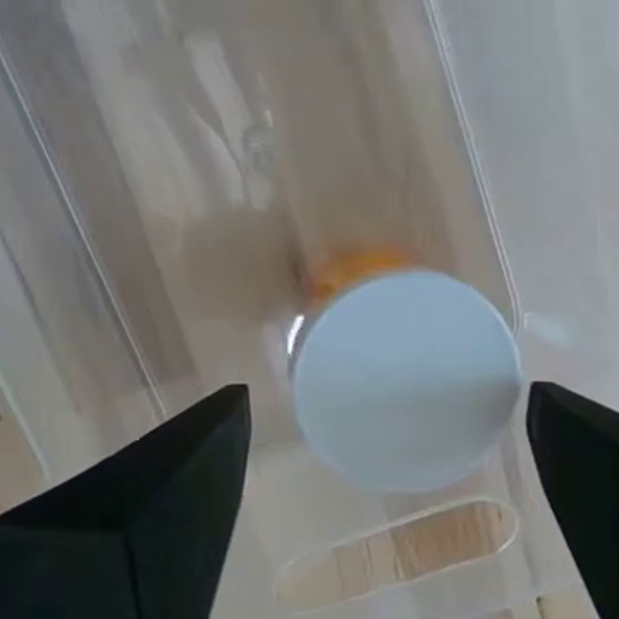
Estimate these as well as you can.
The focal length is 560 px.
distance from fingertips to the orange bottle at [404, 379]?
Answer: 17 mm
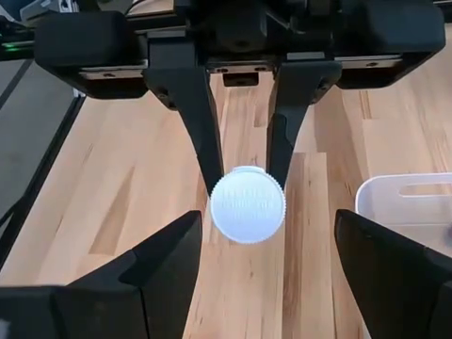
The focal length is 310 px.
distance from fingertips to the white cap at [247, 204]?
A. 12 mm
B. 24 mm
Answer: A
